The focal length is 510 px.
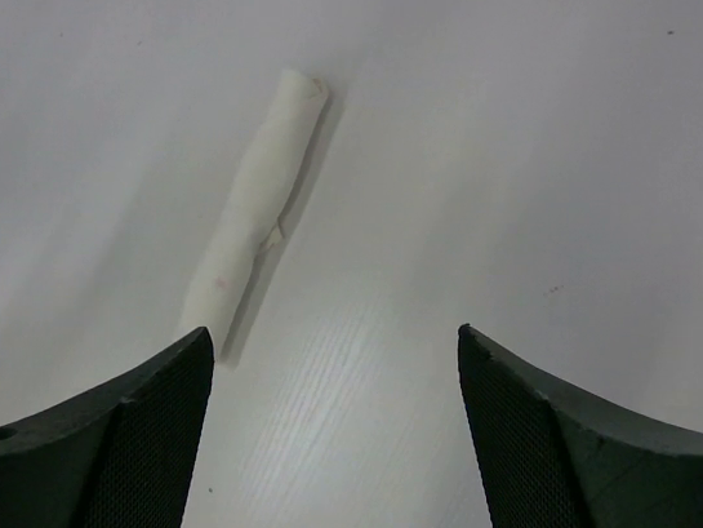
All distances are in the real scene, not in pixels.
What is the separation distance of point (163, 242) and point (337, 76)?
220 millimetres

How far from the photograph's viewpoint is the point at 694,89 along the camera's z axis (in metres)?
0.34

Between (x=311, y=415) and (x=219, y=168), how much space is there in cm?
23.7

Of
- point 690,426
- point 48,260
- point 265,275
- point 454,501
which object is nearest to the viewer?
point 690,426

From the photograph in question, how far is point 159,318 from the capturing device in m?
0.45

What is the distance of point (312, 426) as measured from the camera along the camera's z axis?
383mm

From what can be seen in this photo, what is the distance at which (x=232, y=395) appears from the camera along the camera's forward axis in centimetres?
41.1

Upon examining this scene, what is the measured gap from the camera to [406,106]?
0.41 m

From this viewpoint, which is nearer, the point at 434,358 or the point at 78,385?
the point at 434,358

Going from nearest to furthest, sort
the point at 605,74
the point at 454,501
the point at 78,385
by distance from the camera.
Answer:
1. the point at 454,501
2. the point at 605,74
3. the point at 78,385

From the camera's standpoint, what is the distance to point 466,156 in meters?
0.39

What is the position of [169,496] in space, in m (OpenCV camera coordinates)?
(-0.041, 0.052, 0.110)

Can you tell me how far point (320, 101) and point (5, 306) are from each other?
40.2cm

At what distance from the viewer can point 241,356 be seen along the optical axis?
41.6 centimetres

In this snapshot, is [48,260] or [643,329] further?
[48,260]

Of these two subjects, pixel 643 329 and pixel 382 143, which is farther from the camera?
pixel 382 143

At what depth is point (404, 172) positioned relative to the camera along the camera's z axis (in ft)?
1.31

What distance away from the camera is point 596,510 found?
71mm

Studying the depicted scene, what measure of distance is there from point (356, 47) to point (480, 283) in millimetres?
235

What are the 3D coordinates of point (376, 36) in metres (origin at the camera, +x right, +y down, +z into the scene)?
(0.021, -0.197, 0.436)

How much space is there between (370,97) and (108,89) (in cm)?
30.7

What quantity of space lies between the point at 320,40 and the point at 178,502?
42.6 centimetres

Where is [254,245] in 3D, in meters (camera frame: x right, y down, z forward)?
(-0.080, -0.015, 0.416)
